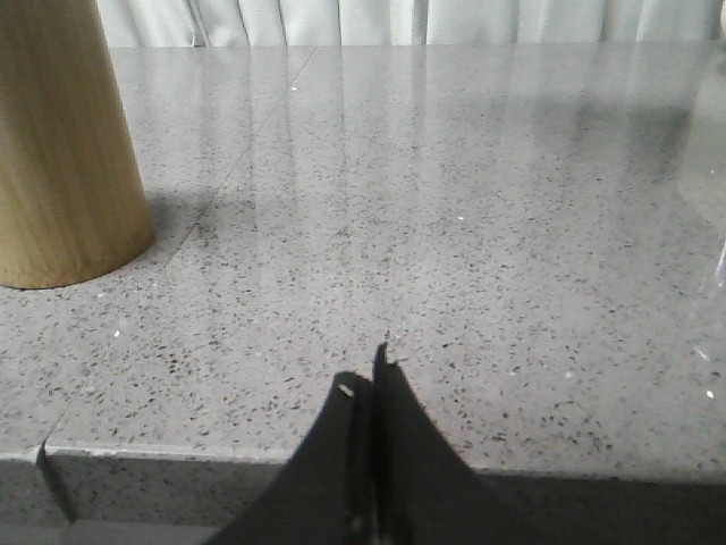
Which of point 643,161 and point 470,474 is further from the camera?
point 643,161

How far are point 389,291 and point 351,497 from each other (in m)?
0.183

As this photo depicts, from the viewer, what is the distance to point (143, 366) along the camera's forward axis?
0.216 metres

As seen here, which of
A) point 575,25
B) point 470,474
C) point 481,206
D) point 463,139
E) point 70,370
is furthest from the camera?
point 575,25

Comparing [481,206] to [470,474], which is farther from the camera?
[481,206]

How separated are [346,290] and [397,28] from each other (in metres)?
0.545

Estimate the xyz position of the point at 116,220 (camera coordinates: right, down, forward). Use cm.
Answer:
(-11.5, -1.8, 26.7)

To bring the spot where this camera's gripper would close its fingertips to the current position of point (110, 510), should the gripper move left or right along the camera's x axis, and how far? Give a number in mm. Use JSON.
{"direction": "left", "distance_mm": 88}

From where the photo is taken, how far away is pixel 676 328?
0.742 feet

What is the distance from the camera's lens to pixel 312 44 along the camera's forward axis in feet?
2.367

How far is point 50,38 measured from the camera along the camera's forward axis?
21.8cm

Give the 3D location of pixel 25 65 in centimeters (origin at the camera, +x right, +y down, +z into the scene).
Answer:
(-12.8, -7.4, 21.5)

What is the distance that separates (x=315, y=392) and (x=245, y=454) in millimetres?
33

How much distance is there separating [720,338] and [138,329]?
234 millimetres

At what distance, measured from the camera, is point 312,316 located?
0.240m

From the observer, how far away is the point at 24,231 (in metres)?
0.245

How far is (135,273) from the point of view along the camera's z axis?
0.893ft

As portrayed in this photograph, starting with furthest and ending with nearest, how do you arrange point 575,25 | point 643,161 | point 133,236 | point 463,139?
point 575,25 > point 463,139 > point 643,161 > point 133,236

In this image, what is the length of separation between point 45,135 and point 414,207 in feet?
0.615

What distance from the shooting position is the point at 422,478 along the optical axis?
0.246 feet

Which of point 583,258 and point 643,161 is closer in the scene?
point 583,258

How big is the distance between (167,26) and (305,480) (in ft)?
2.517

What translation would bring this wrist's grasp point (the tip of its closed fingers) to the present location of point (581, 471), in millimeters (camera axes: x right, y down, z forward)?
(64, 32, 54)

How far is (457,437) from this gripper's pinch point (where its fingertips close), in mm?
77

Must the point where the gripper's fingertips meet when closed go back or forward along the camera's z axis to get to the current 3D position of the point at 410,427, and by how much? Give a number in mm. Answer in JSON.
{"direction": "back", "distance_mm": 28}

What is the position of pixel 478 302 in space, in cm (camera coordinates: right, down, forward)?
(5.2, 1.9, 24.4)

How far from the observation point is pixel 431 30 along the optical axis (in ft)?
2.305
